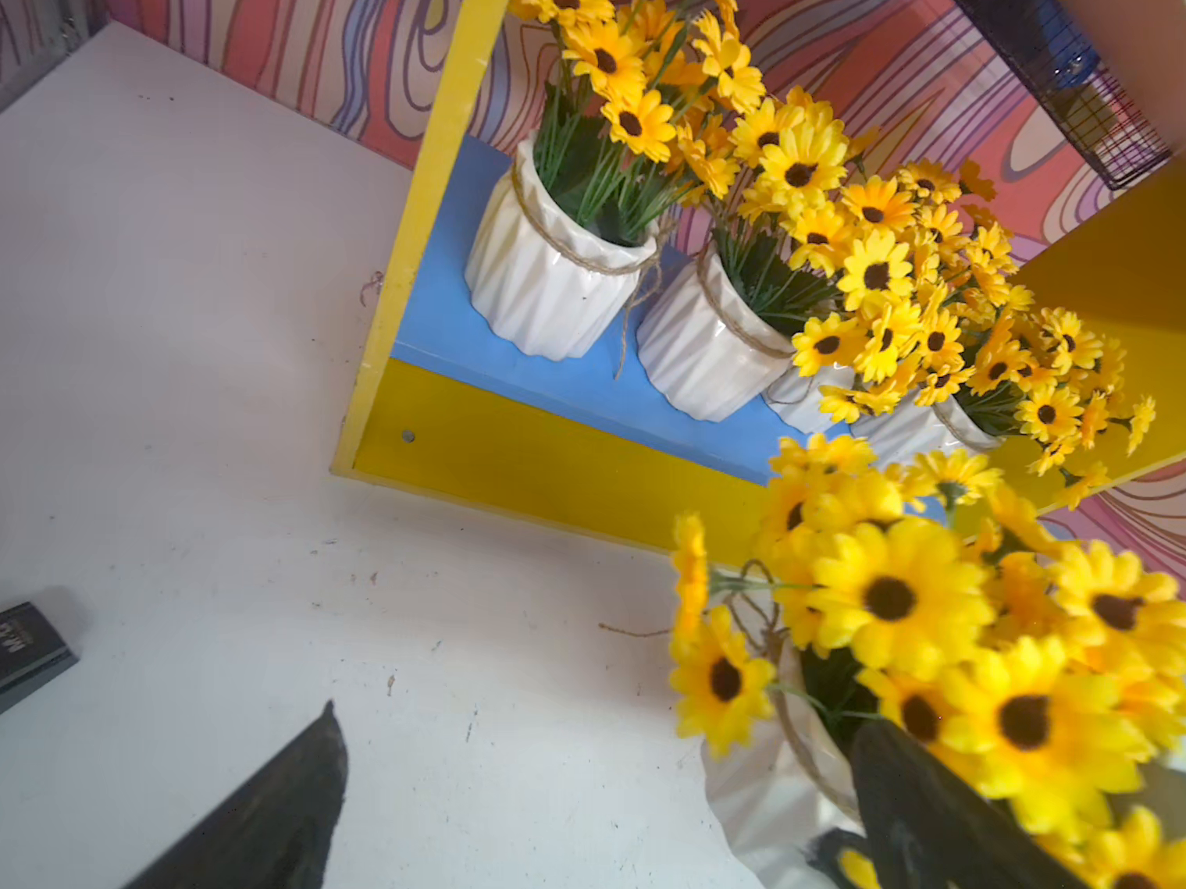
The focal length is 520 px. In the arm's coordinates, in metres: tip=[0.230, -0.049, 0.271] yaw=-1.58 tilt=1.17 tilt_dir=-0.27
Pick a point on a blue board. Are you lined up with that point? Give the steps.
Blue board: pixel (445, 339)
Going straight down, the gripper lands at: (339, 819)
Error right in the image: about -0.024 m, ignoring height (the point only appears right of the landing spot because of the viewpoint)
Error up in the image: about 0.192 m
Image right, in the arm's axes = (cos(yaw), sin(yaw)) = (cos(-1.58), sin(-1.58)) = (-0.009, -1.000)
Image up, in the arm's axes = (-sin(yaw), cos(yaw)) = (1.000, -0.009)
Move = error right * image right + error up * image up = -0.024 * (-0.009, -1.000) + 0.192 * (1.000, -0.009) = (0.192, 0.022) m
New position = tip + move = (0.230, -0.049) + (0.192, 0.022) = (0.422, -0.027) m
Distance to move = sqrt(0.192^2 + 0.022^2) = 0.193 m
Lined up (within 0.02 m)? 0.193 >= 0.02, so no
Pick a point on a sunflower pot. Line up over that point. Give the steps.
Sunflower pot: pixel (554, 280)
Going straight down, the gripper lands at: (339, 819)
Error right in the image: about 0.012 m
Error up in the image: about 0.202 m
Image right, in the arm's axes = (cos(yaw), sin(yaw)) = (cos(-1.58), sin(-1.58)) = (-0.009, -1.000)
Image up, in the arm's axes = (-sin(yaw), cos(yaw)) = (1.000, -0.009)
Move = error right * image right + error up * image up = 0.012 * (-0.009, -1.000) + 0.202 * (1.000, -0.009) = (0.202, -0.014) m
New position = tip + move = (0.230, -0.049) + (0.202, -0.014) = (0.432, -0.063) m
Distance to move = sqrt(0.202^2 + (-0.014)^2) = 0.202 m
Lined up before the move (within 0.02 m)? 0.202 >= 0.02, so no
